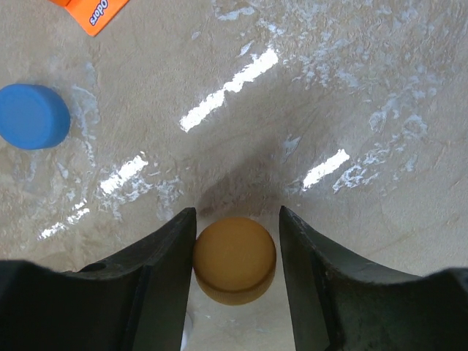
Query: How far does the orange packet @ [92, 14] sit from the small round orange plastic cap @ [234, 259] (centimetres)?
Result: about 13.3 centimetres
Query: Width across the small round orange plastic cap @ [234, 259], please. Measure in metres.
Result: about 0.037 metres
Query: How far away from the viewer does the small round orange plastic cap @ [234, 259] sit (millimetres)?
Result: about 127 millimetres
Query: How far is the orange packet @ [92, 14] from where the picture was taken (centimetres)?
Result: about 13.5 centimetres
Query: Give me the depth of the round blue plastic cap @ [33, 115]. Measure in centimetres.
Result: about 13.8 centimetres
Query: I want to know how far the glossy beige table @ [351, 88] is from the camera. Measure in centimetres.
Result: about 14.0 centimetres
